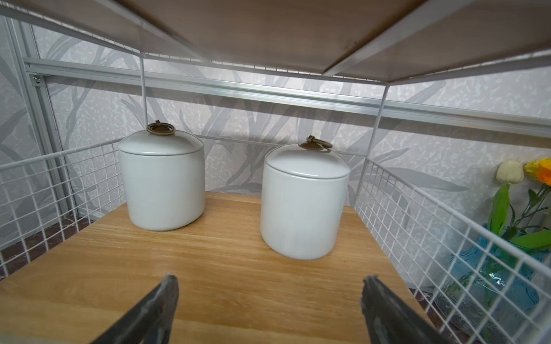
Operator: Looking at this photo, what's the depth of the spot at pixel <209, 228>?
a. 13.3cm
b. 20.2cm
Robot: b.
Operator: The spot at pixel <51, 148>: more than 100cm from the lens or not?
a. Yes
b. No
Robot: b.
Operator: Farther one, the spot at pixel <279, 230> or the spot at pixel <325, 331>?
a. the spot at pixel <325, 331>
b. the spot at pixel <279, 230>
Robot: b.
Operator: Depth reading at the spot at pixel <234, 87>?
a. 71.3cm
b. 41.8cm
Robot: b.
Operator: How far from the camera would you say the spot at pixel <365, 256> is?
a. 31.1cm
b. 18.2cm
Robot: b.
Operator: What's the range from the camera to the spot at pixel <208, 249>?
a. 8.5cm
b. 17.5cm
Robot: b.
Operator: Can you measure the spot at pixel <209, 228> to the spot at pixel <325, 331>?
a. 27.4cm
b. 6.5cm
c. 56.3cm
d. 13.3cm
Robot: d.
